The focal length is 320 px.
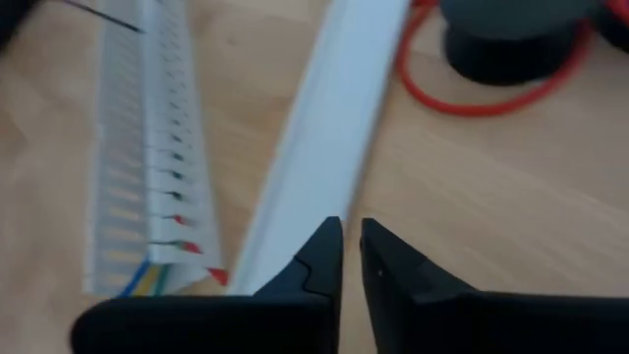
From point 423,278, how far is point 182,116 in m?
0.222

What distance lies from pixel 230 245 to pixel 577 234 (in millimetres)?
175

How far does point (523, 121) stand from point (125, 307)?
174mm

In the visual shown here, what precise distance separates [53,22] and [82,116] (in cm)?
23.5

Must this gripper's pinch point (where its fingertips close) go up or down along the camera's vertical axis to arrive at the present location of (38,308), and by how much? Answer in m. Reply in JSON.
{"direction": "down", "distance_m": 0.080}

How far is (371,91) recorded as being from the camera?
0.196 m

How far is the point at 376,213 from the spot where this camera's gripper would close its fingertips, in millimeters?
61

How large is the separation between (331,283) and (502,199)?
0.378 feet

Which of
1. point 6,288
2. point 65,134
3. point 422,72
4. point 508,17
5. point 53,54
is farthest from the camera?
point 53,54

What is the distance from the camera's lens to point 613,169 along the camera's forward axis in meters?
0.131

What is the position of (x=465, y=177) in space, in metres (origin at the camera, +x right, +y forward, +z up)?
(0.072, 0.155, 0.000)

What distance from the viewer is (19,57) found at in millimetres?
441

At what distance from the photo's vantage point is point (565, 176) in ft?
0.449

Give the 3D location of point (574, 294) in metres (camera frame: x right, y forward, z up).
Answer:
(0.099, 0.121, -0.045)

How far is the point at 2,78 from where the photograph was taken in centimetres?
43.4

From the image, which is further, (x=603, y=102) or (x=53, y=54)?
(x=53, y=54)

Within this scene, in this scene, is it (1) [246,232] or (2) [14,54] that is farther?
(2) [14,54]

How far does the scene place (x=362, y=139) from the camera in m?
0.187

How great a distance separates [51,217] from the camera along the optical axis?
0.896ft

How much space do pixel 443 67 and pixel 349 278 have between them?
12.9cm

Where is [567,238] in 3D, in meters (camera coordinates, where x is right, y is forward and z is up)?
(0.102, 0.128, -0.025)

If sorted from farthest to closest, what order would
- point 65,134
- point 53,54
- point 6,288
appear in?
point 53,54
point 65,134
point 6,288

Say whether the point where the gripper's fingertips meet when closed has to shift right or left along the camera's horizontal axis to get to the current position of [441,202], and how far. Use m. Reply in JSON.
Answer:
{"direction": "right", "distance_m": 0.051}

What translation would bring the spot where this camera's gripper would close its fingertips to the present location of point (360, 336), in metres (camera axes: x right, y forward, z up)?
(0.010, 0.038, -0.055)

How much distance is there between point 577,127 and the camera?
0.142 m

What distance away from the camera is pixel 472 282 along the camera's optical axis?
0.137 meters

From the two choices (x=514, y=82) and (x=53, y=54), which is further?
(x=53, y=54)
